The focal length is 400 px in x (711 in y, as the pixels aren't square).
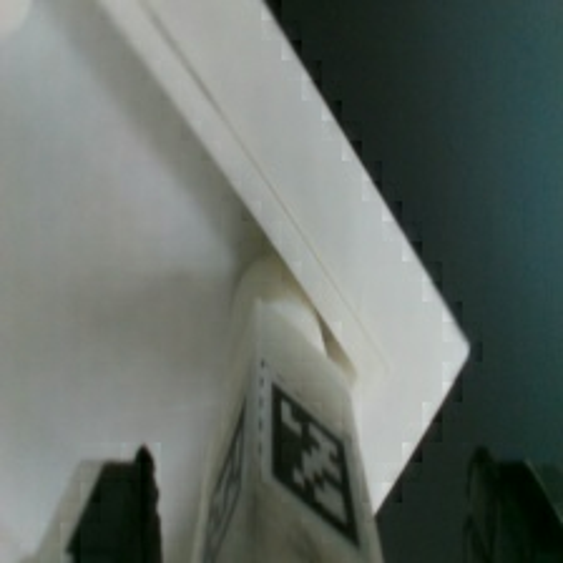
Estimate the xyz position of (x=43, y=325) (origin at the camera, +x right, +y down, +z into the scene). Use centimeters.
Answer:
(-8.7, 1.0, 14.3)

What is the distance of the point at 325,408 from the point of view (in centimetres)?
9.2

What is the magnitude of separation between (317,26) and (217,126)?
0.152 feet

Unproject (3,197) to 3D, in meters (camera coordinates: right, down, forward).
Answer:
(-0.095, -0.015, 0.134)

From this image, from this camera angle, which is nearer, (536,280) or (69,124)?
(69,124)

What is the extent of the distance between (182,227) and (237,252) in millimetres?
20

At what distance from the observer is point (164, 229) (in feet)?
0.461

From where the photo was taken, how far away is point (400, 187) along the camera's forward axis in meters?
0.148

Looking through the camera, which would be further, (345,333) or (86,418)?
(86,418)

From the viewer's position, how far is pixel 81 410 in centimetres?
15.1

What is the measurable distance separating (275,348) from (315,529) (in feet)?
0.078

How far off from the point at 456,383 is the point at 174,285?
0.380 ft

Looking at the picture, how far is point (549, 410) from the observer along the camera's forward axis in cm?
17.3

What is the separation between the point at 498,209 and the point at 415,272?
5.3 cm

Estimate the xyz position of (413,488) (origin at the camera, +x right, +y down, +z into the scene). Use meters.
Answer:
(0.056, 0.052, 0.174)

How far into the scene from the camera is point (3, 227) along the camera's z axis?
13.6cm

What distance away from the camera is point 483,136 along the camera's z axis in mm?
148

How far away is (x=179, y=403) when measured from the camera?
15.3 centimetres

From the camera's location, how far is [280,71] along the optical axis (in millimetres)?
108

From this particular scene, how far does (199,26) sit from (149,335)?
0.071m
